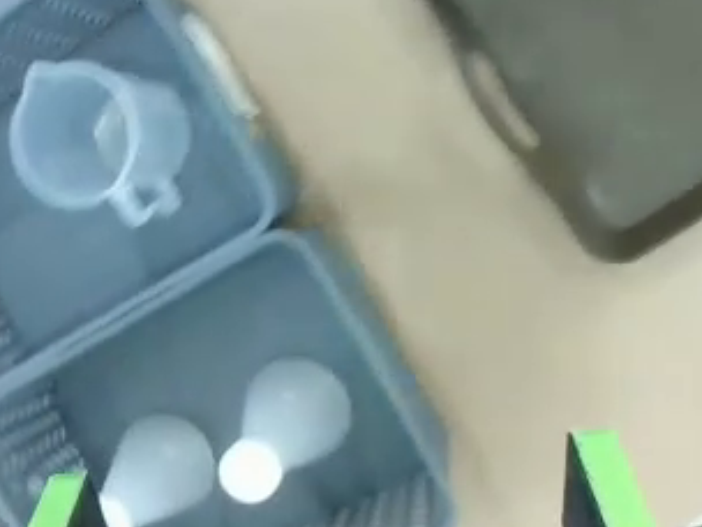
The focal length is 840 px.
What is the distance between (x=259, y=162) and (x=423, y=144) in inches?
6.11

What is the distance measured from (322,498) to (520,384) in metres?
0.181

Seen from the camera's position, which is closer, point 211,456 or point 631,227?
point 631,227

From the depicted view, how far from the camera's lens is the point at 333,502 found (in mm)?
653

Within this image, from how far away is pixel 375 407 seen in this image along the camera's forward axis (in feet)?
2.092

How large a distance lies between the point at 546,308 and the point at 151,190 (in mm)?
305

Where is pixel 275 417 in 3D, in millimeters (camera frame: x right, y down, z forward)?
(-49, 104, 558)

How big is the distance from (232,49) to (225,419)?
0.955 feet

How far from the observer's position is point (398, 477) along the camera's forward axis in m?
0.644

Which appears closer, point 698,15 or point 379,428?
point 698,15

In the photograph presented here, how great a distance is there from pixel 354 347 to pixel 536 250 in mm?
154

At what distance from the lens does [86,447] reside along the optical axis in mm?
682

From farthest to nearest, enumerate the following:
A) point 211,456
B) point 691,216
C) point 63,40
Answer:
point 211,456
point 63,40
point 691,216

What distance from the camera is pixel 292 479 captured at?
65.6 cm

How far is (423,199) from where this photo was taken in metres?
0.616

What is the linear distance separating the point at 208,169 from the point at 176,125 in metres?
0.049

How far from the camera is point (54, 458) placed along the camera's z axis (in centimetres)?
64.4

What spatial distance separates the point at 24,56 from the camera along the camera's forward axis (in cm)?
59.5

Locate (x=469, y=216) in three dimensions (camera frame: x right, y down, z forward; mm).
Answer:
(88, -34, 612)

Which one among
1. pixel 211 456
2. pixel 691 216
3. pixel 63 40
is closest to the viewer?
pixel 691 216

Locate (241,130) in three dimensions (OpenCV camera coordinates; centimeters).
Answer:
(-6.7, -8.1, 50.7)

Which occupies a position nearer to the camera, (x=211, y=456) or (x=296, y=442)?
(x=296, y=442)

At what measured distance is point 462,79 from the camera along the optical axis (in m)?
0.563
